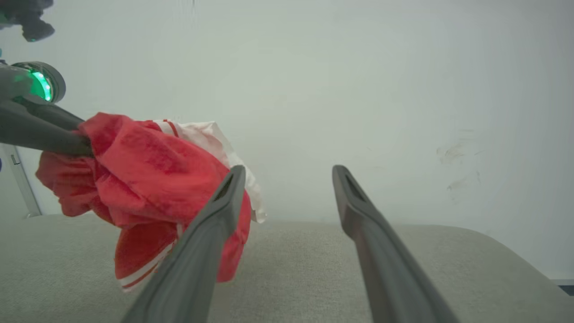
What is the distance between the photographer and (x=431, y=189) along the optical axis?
583mm

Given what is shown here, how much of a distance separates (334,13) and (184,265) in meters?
0.597

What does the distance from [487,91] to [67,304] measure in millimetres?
886

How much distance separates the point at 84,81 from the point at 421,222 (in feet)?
3.487

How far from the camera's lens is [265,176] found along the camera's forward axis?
626 mm

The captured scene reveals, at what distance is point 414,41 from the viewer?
499mm

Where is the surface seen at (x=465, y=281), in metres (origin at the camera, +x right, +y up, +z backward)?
(0.255, -0.174, -0.295)

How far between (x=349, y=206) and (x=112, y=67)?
2.561 ft

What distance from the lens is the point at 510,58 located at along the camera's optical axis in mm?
480

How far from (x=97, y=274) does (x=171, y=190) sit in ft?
0.966

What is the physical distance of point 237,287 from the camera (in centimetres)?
29.2

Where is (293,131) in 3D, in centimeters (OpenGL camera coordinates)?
(2.2, 7.5, -58.4)

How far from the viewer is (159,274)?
0.060 m

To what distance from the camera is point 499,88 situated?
19.66 inches

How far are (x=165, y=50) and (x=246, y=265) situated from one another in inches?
22.59

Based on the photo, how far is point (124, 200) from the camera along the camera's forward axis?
151mm

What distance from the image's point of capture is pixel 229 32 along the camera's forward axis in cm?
54.2

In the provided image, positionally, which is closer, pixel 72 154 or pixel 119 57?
pixel 72 154

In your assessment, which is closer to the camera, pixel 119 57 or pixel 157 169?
pixel 157 169

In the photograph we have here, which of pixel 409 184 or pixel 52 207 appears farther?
pixel 52 207

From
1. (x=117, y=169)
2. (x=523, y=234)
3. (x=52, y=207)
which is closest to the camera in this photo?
(x=117, y=169)

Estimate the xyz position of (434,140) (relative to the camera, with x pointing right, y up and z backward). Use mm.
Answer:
(382, 49, -549)

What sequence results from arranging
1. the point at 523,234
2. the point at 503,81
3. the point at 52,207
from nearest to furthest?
the point at 503,81 → the point at 523,234 → the point at 52,207
